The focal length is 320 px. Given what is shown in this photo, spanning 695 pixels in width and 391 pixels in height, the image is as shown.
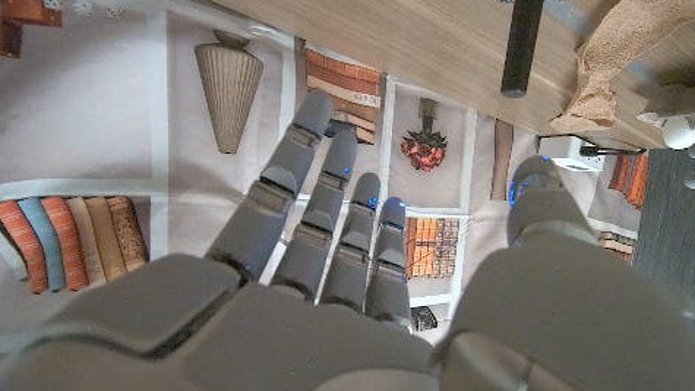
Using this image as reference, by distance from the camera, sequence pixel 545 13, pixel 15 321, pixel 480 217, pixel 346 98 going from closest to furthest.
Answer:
pixel 545 13 → pixel 15 321 → pixel 346 98 → pixel 480 217

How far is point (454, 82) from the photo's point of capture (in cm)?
51.6

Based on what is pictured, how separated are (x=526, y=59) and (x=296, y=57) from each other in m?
0.341

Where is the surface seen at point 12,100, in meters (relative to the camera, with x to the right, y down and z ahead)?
(-0.333, -0.085, 0.362)

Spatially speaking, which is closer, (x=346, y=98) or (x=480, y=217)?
(x=346, y=98)

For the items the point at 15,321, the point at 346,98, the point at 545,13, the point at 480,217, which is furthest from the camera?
the point at 480,217

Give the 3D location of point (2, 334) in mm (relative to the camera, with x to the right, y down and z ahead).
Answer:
(-369, 140, 364)

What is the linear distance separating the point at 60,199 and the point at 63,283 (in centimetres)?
8.7

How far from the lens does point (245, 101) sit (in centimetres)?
45.2

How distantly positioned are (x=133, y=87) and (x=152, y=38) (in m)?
0.054

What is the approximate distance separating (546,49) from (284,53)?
325mm

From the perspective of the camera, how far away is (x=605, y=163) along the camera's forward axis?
805mm

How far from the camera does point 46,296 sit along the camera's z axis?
37.7 cm

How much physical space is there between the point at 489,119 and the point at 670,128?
11.04 inches

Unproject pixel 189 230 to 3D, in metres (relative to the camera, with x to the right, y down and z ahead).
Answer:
(-0.200, 0.044, 0.429)

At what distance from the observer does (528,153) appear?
0.694 meters

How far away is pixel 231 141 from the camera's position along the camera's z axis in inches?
17.98

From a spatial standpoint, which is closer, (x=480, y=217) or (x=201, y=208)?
(x=201, y=208)

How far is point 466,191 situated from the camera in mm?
622

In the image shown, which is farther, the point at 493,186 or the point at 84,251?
the point at 493,186

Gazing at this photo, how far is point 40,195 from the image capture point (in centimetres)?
38.6

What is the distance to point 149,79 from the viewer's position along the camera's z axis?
408mm

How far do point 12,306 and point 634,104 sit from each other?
0.818 metres
